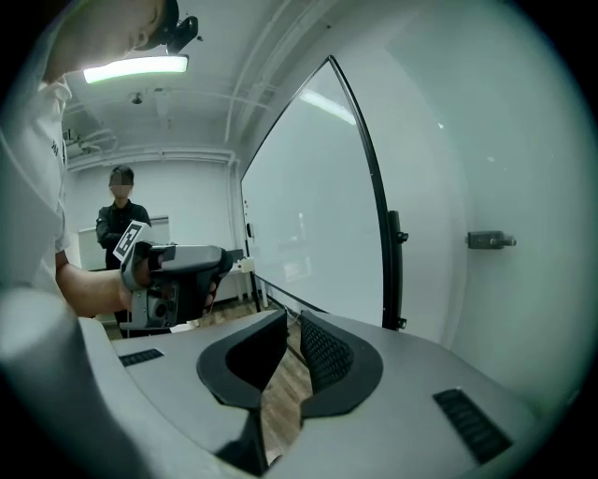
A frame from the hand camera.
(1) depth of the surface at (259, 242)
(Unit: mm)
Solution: 989 millimetres.
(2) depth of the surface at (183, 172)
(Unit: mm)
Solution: 2070 millimetres.
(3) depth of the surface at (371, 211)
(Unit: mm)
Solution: 318 millimetres.
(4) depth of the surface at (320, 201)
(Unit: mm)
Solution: 454 millimetres.
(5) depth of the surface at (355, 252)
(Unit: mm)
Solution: 370 millimetres.
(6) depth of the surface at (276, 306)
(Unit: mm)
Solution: 2268 millimetres.
